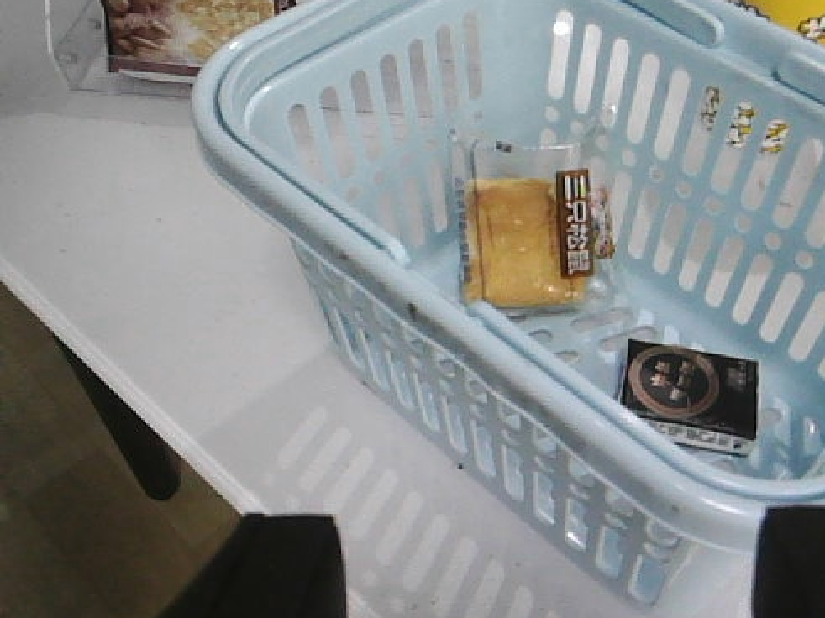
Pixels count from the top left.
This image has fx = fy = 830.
Scanning the picture left to right like English text, which would you reach first, the yellow popcorn cup or the snack packet seen at (531, 207)?
the snack packet

In this photo, which way should my eyes move to go from the yellow popcorn cup to the snack packet seen at (531, 207), right or left?
left

Pushed sideways the long way to the frame's border, which border does the light-blue basket seen at (824, 227) hit, left or right?
left

